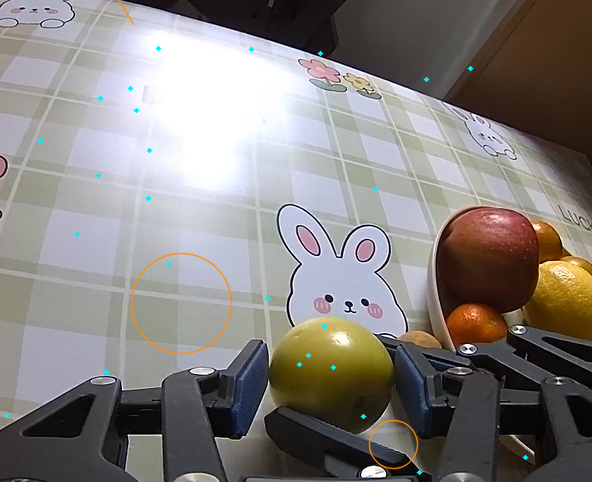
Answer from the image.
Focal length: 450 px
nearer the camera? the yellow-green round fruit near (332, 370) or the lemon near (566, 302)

The yellow-green round fruit.

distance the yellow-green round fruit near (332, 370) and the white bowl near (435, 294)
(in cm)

Around 10.4 cm.

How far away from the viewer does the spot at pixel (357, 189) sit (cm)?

Around 29.8 cm.

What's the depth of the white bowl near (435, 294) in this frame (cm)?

Around 22.5 cm.

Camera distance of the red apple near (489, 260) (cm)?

Around 23.1 cm.

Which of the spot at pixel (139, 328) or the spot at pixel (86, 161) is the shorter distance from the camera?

The spot at pixel (139, 328).

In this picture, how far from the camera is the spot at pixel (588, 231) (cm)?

Around 43.2 cm.

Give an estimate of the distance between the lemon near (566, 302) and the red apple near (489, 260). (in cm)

Around 6.4 cm.

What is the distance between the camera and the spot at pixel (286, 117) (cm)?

Around 31.8 cm.

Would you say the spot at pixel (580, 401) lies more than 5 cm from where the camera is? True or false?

True.

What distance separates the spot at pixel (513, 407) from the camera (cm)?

Around 9.2 cm.

